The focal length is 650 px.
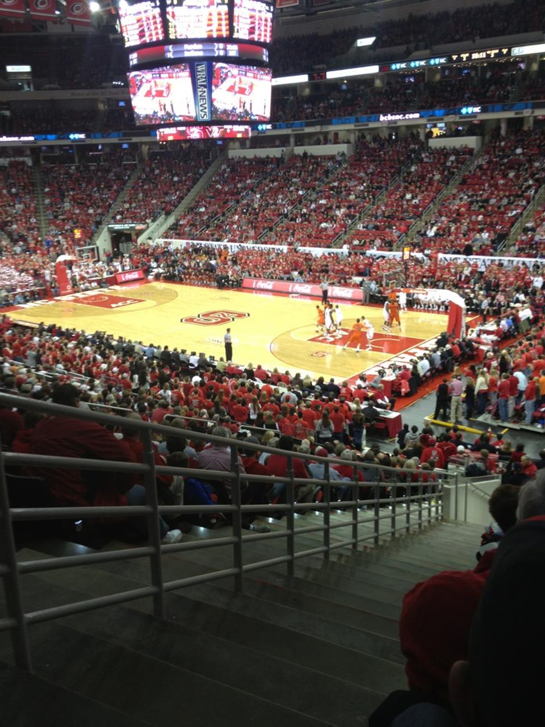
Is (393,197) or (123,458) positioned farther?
(393,197)

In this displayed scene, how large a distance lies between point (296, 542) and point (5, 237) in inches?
1808

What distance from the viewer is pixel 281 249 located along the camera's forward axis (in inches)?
1532

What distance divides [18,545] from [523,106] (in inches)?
1603

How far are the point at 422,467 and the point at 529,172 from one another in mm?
31138

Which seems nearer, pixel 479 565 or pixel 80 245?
pixel 479 565

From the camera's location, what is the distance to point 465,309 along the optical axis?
26734 millimetres

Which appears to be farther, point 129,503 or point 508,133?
point 508,133

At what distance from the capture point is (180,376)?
2031cm

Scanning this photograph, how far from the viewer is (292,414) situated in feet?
46.4

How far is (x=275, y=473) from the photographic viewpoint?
7.29 meters

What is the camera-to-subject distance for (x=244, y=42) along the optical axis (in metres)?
26.0

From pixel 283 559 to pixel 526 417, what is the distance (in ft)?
44.0

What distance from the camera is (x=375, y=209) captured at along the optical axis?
39.8 metres

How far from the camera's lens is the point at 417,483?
8.61m

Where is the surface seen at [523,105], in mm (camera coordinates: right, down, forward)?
(14485, -14878, 37500)

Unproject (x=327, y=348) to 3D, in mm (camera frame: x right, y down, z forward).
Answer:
(2079, -565, 24422)

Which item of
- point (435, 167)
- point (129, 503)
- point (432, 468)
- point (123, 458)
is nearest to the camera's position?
point (123, 458)

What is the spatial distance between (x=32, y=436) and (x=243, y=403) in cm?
1136

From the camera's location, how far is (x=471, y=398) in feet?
56.4

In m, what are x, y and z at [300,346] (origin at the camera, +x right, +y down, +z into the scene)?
(1.05, -0.66, 24.80)

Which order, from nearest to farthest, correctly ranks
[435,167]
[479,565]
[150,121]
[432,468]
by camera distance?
[479,565]
[432,468]
[150,121]
[435,167]

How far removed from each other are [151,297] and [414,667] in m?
34.7
